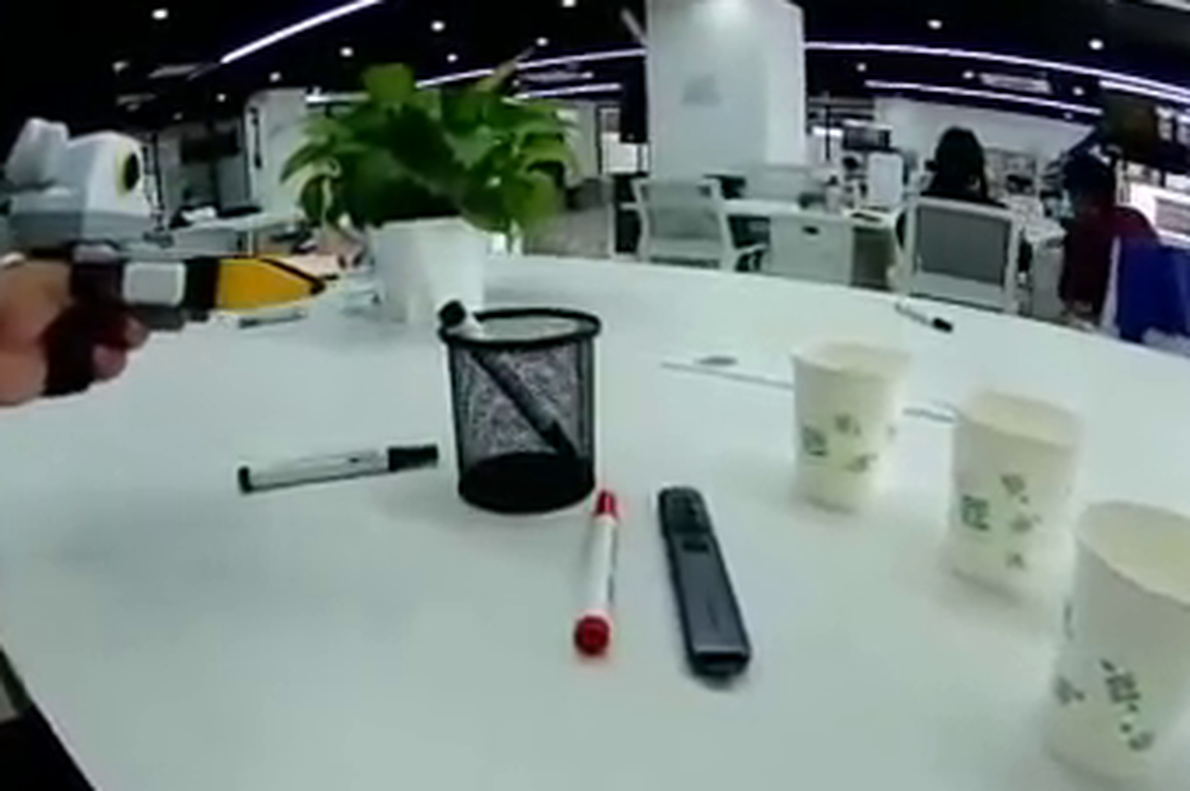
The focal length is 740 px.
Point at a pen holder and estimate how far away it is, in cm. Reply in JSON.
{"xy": [523, 362], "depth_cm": 37.1}
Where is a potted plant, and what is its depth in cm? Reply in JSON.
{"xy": [428, 169], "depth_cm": 77.3}
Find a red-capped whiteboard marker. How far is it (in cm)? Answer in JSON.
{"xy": [593, 631], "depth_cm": 28.7}
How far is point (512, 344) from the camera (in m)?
0.366
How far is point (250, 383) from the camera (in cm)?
69.9
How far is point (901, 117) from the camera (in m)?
5.201
